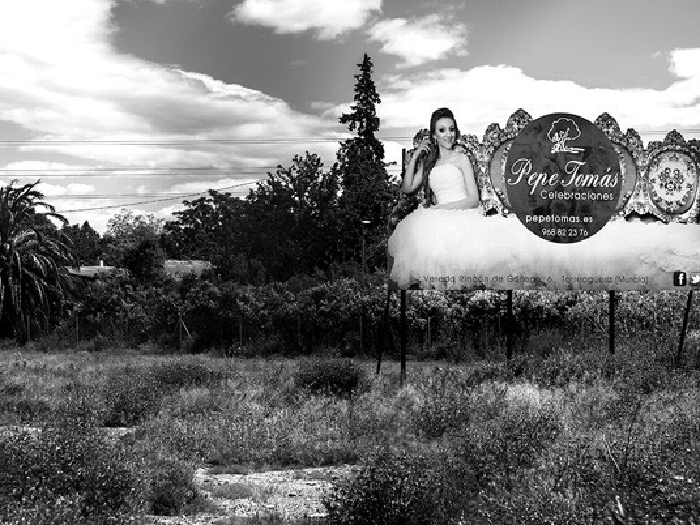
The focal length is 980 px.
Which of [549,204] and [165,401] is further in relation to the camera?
[549,204]

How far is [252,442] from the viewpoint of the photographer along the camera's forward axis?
12.4m

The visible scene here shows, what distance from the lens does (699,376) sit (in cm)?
1854

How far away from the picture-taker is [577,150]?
20972 millimetres

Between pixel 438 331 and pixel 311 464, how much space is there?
19.0 m

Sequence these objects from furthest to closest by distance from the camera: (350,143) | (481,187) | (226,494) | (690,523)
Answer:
1. (350,143)
2. (481,187)
3. (226,494)
4. (690,523)

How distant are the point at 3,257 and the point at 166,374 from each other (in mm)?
26482

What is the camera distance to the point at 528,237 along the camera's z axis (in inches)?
816

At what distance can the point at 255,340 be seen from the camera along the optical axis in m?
33.1

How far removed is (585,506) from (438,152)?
1398 cm

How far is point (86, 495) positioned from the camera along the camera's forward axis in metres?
7.52

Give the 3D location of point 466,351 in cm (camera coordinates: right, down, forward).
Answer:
(331, 254, 2811)

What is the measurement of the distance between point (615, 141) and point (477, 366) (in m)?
5.62

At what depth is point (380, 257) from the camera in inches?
1783

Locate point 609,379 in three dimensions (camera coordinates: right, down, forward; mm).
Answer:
(4647, 2103, 17925)

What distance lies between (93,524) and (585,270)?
1583 centimetres

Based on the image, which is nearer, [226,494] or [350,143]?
[226,494]

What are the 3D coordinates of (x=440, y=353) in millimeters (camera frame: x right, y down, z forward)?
(2695, 2706, 29447)

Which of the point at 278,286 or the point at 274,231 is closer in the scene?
the point at 278,286

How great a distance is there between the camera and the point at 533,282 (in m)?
20.6

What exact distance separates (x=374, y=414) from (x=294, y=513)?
547 cm

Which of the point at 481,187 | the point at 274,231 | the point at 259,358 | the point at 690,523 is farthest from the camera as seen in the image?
the point at 274,231

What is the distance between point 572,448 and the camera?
9.25m
